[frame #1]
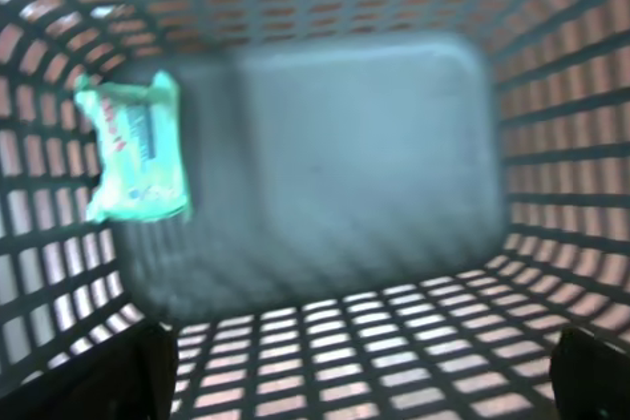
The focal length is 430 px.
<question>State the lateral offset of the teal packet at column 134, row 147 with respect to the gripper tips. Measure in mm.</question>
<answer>left: 170 mm</answer>
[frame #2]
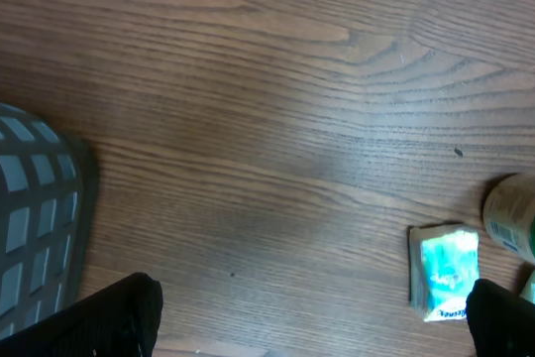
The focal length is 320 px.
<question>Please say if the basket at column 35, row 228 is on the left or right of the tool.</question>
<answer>left</answer>
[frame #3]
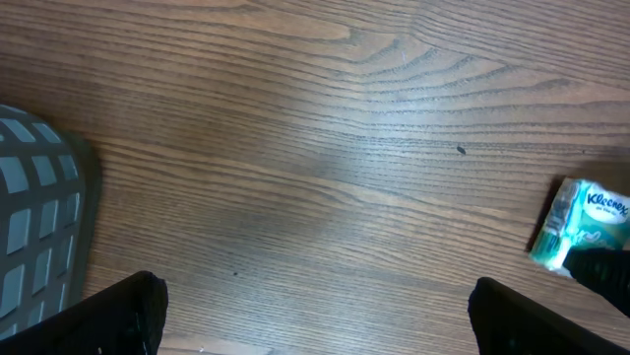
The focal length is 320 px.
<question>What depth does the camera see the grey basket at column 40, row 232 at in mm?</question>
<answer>about 184 mm</answer>
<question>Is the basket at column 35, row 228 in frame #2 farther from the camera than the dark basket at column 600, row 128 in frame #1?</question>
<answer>no</answer>
